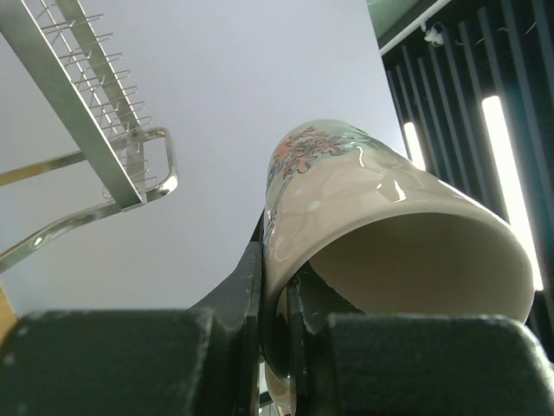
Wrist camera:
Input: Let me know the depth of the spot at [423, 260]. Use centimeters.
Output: Approximately 15.6 cm.
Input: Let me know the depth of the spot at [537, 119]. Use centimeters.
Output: Approximately 169.8 cm.
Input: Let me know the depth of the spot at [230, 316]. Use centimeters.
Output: Approximately 7.2 cm.
